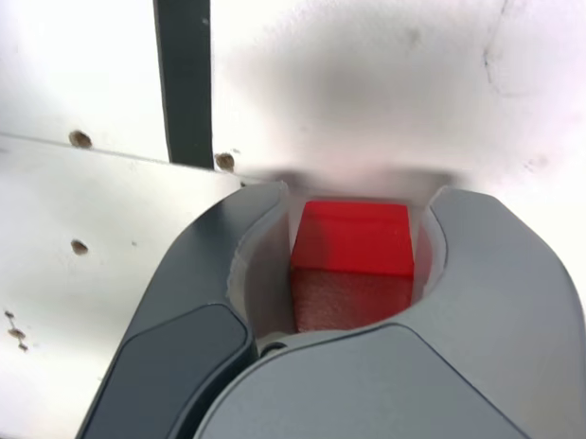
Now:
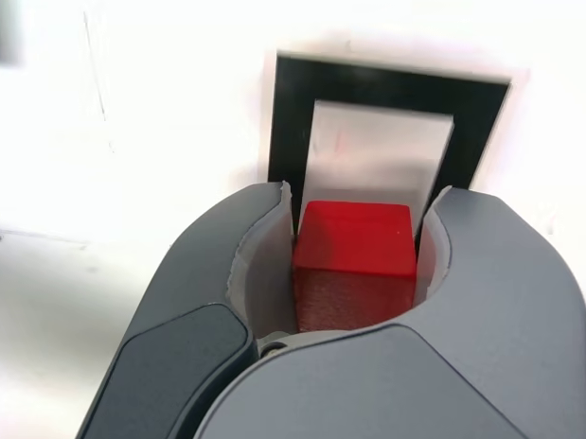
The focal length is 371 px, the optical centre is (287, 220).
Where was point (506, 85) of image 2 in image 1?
out of view
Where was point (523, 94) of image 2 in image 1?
out of view
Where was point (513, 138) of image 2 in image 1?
out of view
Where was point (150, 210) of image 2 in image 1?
[489, 159]
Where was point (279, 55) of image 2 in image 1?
out of view
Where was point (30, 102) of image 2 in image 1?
out of view
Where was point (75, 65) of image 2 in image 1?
out of view
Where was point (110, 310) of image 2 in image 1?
hidden
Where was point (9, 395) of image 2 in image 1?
hidden
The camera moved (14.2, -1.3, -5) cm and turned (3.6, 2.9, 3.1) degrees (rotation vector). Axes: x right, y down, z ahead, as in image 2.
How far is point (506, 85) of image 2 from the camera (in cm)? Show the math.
Same point in image 1: out of view, so can't triangulate
Estimated depth ≈ 15.3 cm
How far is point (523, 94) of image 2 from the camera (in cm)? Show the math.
Same point in image 1: out of view, so can't triangulate
Estimated depth ≈ 15.4 cm
